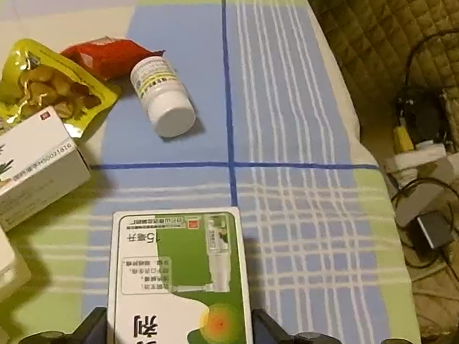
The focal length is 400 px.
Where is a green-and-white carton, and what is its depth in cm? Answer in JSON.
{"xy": [180, 311], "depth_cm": 12.9}
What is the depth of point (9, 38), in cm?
29.5
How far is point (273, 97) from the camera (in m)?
0.25
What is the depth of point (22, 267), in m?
0.17
